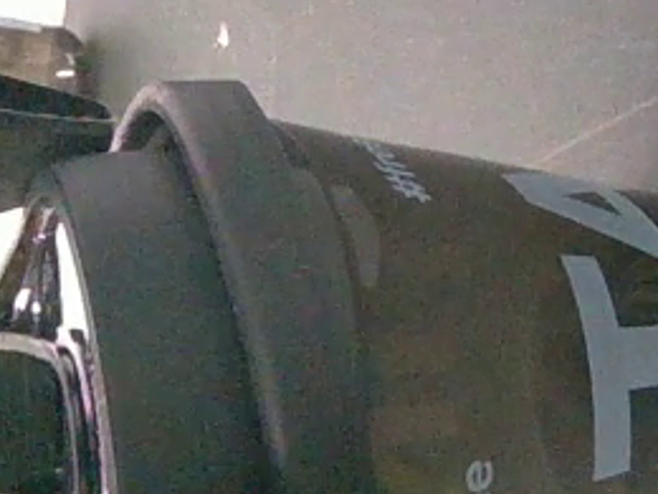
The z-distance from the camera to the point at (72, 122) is 0.121 metres.
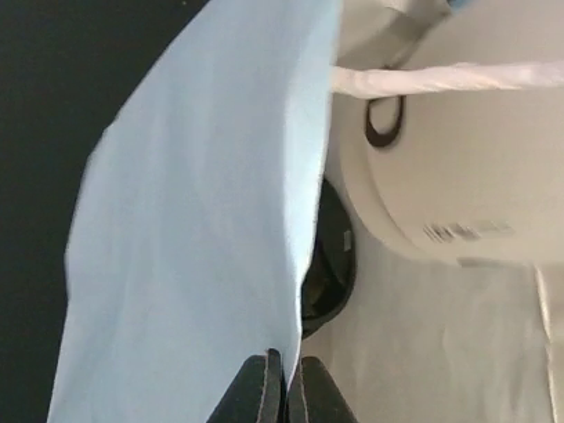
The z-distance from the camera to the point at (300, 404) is 0.073 metres.
